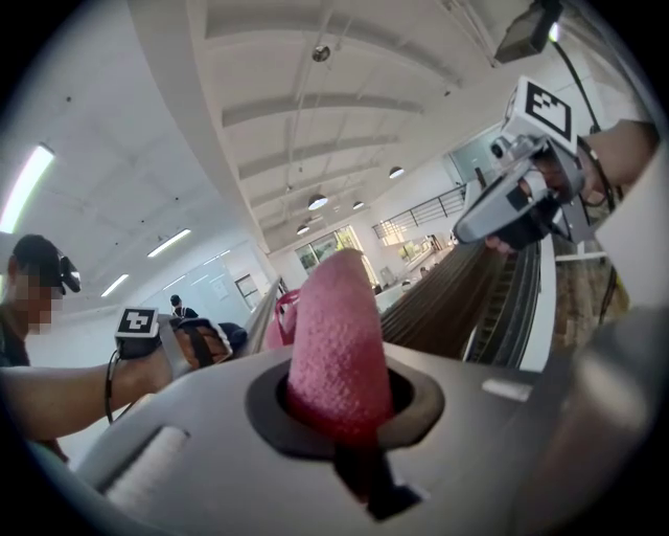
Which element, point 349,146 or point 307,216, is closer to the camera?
point 349,146

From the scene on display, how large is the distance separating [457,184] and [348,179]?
170.55 inches

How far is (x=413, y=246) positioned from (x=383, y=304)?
13.993 ft

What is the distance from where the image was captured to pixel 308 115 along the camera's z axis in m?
2.505

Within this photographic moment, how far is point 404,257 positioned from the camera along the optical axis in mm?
9335

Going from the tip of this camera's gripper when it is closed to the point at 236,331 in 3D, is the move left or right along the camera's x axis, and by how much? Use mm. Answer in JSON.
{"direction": "left", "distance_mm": 207}

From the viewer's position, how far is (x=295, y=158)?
351.0cm

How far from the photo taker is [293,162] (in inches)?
140.20

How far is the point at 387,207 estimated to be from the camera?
730.3 cm

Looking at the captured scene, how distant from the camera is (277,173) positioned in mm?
3809

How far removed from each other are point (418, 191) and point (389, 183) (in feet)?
4.389

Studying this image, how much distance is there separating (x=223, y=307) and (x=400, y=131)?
799.4cm

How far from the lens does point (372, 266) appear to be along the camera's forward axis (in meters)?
8.704

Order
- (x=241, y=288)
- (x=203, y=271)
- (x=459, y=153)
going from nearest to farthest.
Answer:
(x=203, y=271)
(x=459, y=153)
(x=241, y=288)

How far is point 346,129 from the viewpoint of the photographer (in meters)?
3.442

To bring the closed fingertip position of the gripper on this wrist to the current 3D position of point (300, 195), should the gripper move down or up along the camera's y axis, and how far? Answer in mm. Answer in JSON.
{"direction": "up", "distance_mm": 2546}

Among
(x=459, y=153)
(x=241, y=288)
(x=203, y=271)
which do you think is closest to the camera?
(x=203, y=271)

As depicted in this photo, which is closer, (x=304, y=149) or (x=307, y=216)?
(x=304, y=149)

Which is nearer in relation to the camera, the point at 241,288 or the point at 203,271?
the point at 203,271

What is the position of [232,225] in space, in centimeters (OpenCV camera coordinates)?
(-304.6, -104.0, 411.9)

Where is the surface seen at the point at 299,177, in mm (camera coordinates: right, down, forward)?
(-1136, -2628, 4562)

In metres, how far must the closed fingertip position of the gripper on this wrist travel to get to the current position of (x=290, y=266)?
7.439

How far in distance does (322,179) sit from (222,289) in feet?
15.301

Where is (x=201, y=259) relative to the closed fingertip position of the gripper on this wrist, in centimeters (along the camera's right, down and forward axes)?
(-371.6, -9.7, 346.1)

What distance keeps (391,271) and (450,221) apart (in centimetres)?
465.6

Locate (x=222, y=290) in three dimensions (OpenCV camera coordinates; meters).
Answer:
(-3.002, 0.791, 3.605)

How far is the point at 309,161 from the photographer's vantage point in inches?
159.80
